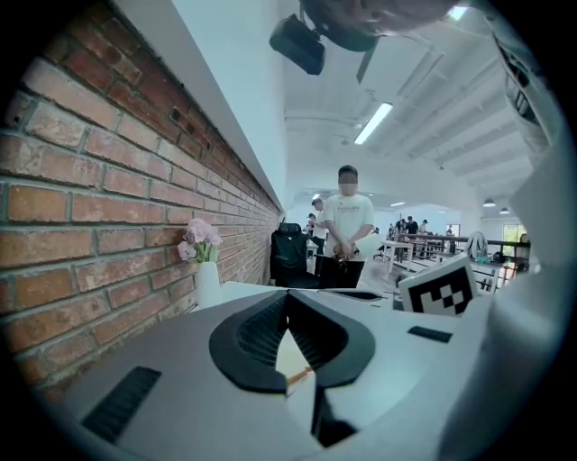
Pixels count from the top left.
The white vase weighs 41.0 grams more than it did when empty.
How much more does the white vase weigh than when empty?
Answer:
The white vase weighs 41.0 grams more than when empty.
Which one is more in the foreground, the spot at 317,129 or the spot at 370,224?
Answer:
The spot at 370,224.
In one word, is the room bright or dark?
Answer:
Bright
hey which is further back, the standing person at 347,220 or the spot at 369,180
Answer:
The spot at 369,180.
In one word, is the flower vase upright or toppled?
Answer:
Upright
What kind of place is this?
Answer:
It is a large indoor workspace with a brick wall on the left and a white ceiling.
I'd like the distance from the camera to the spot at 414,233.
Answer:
Around 3.44 m.
